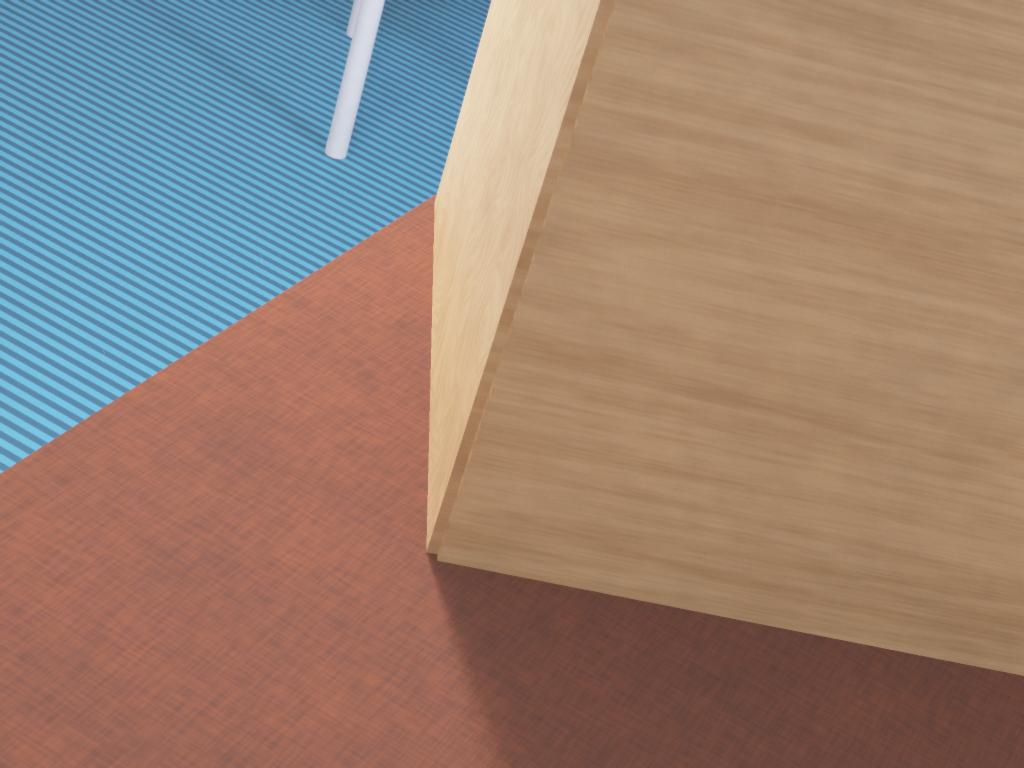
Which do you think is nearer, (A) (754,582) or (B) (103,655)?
(B) (103,655)

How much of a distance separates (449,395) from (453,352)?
0.021 metres

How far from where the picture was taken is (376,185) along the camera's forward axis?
243.4cm

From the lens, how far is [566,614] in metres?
0.664

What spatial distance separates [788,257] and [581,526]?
12.4 centimetres

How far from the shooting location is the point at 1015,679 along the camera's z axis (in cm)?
70.3

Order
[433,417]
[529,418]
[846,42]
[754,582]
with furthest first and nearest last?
1. [433,417]
2. [754,582]
3. [529,418]
4. [846,42]

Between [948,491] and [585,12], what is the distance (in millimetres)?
211

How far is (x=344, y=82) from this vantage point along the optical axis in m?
2.410

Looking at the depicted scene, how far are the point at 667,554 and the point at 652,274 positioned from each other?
0.375ft

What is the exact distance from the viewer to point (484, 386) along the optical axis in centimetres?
63.3

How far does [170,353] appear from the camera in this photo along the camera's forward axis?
2.011 meters

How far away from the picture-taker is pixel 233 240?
2231 millimetres

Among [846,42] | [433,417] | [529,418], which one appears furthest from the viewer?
[433,417]

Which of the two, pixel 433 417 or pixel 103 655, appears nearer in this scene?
pixel 103 655

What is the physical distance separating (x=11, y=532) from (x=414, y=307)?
232 mm

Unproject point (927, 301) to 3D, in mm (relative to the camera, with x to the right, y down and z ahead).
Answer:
(133, -26, 615)

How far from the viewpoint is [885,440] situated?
2.116ft

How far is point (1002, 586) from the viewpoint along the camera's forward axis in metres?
0.682

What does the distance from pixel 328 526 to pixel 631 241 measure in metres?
0.155

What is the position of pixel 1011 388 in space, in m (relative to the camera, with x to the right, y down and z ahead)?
(0.165, 0.001, 0.634)

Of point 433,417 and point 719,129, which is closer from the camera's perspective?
point 719,129

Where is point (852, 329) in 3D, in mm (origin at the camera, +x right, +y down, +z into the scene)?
(110, -18, 620)
